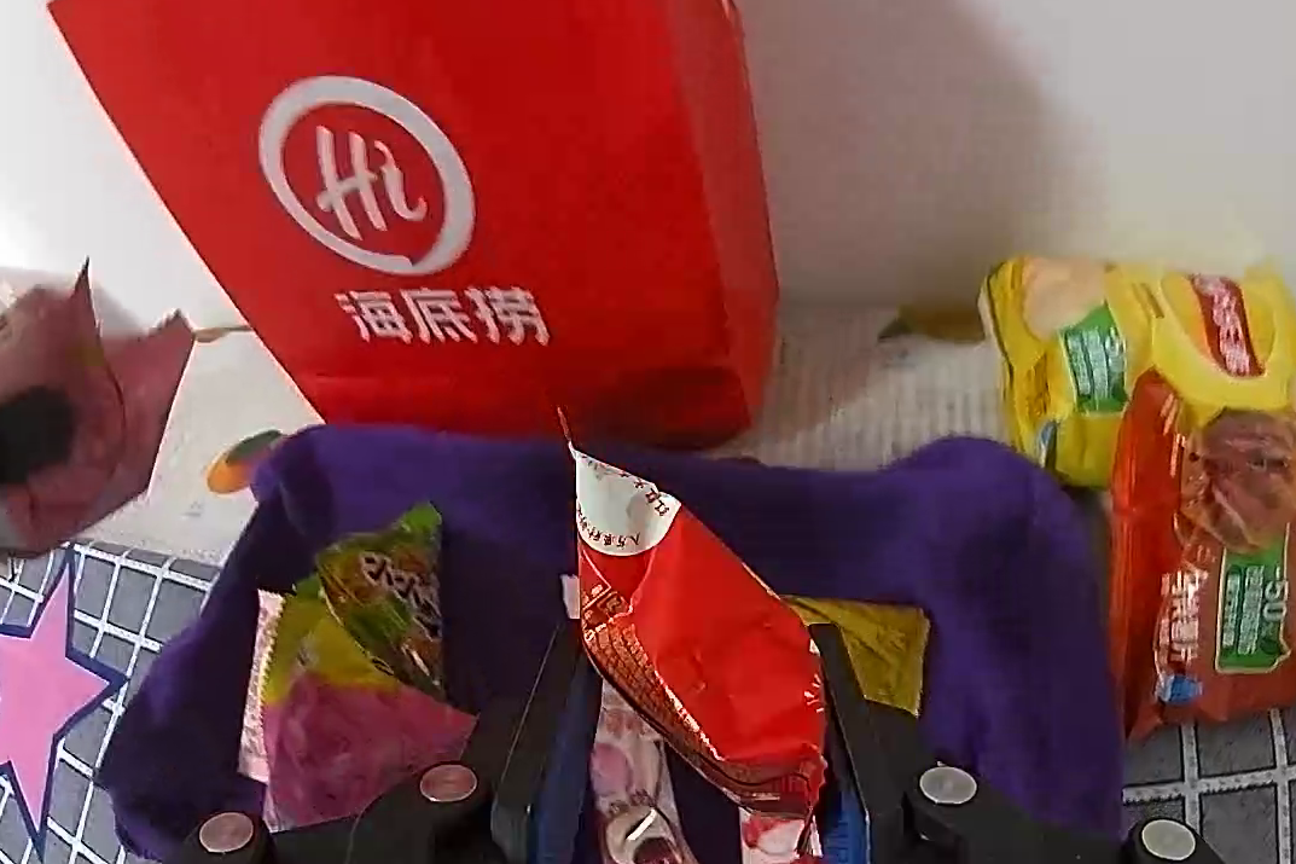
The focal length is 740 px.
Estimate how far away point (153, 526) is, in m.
0.348
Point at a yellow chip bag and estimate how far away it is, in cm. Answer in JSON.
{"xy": [1076, 326], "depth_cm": 26.1}
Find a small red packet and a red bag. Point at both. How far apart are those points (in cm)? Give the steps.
Small red packet: pixel (686, 632), depth: about 9.7 cm
Red bag: pixel (425, 75), depth: about 18.2 cm
Offset across the image: about 15.2 cm
Depth offset = 18.2 - 9.7 = 8.5 cm
Distance = sqrt(offset across the image^2 + depth offset^2) = sqrt(15.2^2 + 8.5^2) = 17.4 cm
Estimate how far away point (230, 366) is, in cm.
42.7
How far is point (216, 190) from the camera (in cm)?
22.7
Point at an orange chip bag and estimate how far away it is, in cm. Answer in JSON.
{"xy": [1290, 556], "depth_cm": 18.6}
